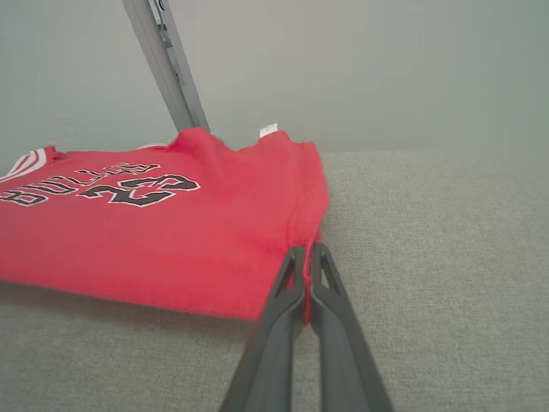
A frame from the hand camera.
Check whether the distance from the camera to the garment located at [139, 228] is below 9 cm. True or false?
False
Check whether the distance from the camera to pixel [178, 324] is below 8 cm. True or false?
False
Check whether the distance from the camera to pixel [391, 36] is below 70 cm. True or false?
True
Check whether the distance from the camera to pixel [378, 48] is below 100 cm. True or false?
True
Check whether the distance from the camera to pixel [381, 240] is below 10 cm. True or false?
False
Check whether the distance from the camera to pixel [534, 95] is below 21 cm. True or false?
False
